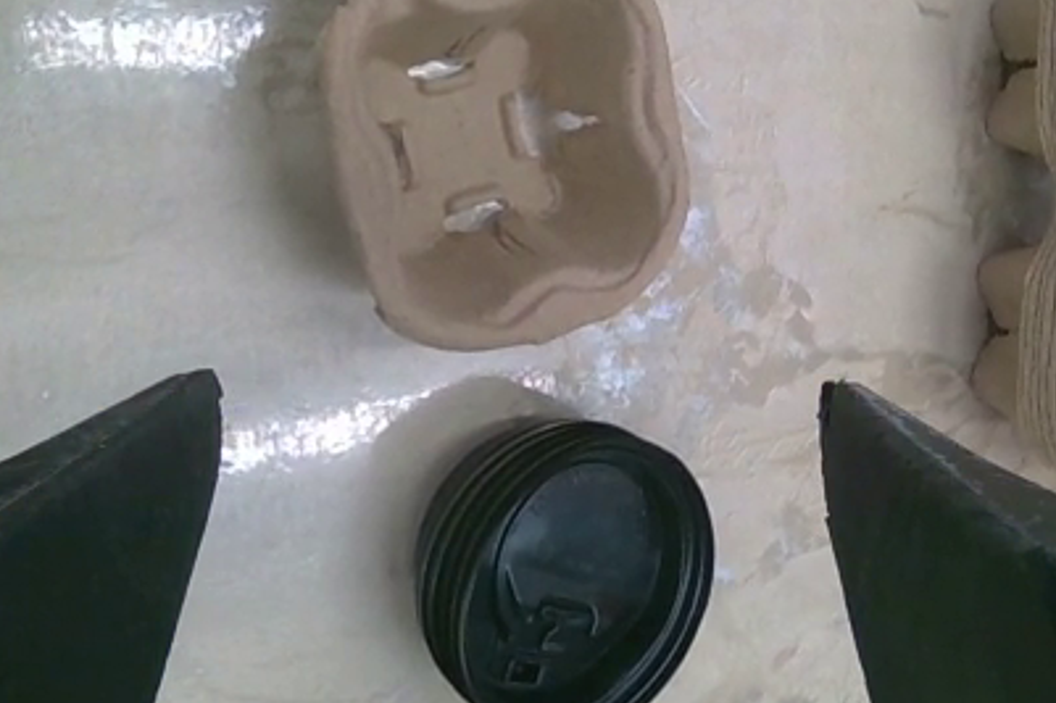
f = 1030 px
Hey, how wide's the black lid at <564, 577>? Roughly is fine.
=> 0.09 metres.
